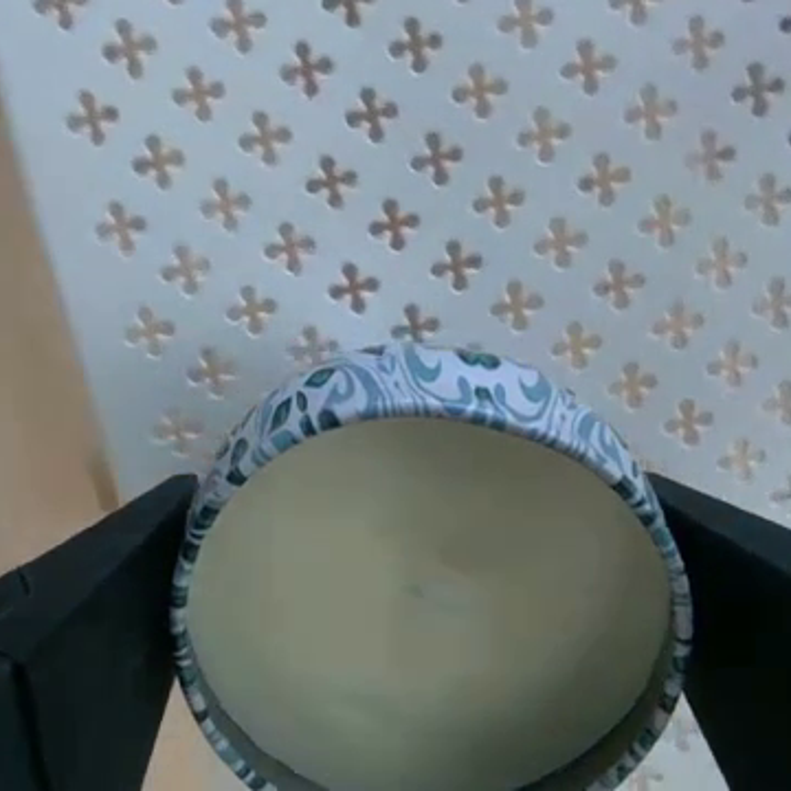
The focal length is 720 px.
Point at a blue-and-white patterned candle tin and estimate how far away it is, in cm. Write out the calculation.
Position in the image: (429, 548)
Opposite edges: (176, 566), (682, 566)
Size in pixels = 682 - 176 = 506 px
Physical size ≈ 5.5 cm
Depth = focal length × physical size / size in pixels = 720 × 5.5 / 506 = 7.8 cm
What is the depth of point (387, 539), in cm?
8.0
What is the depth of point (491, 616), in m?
0.082
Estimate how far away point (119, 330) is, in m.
0.109
